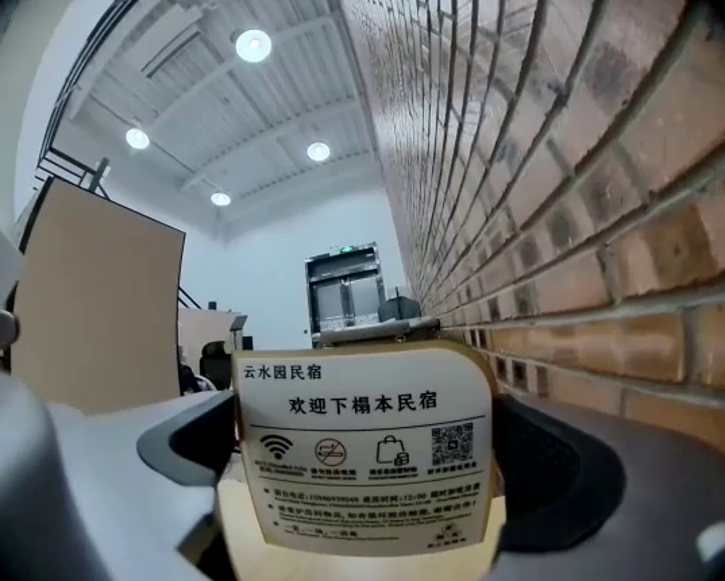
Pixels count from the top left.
Looking at this photo, what's the depth of the point at (200, 338)? Report lengths in feet.
Answer:
8.9 ft.
How far into the scene is the card stand at (363, 456), counting from the camera? Report lengths in feet.
Answer:
0.2 ft.
Report the depth value at the point at (380, 200). Report lengths in feet.
Answer:
16.0 ft.
How far is the point at (201, 283) from me, looking through this camera? Report lengths in feet.
Answer:
15.3 ft.
What's the straight distance from the point at (494, 287) over to the card stand at (363, 456)? Report lengths in feet.
Answer:
1.3 ft.
Where along the depth axis is the point at (296, 166), counting from the camera? Report lengths in feet.
Answer:
16.5 ft.
Give me the depth of the point at (494, 287). Report lengths in feet.
Answer:
1.1 ft.
